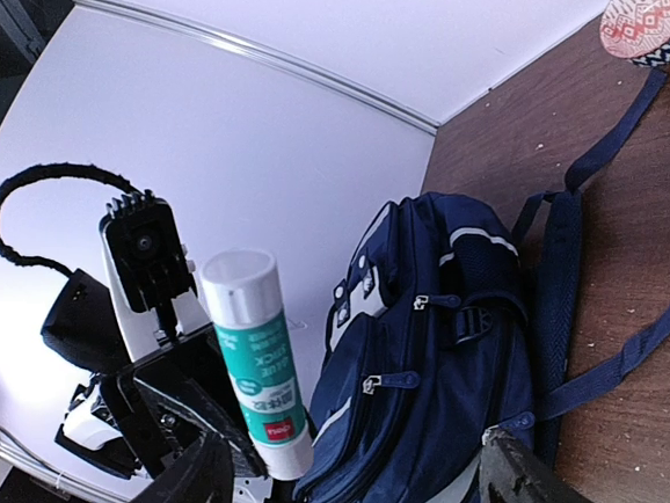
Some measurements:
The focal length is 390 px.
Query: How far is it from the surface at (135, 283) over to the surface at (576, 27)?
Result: Around 602 millimetres.
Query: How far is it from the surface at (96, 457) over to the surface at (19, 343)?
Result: Around 376 millimetres.
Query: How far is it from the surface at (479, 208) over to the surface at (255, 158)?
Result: Around 502 millimetres.
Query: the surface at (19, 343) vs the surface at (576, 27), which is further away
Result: The surface at (19, 343).
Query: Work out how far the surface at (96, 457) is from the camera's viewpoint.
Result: Around 401 millimetres.
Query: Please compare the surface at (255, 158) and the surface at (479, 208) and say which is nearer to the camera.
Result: The surface at (479, 208).
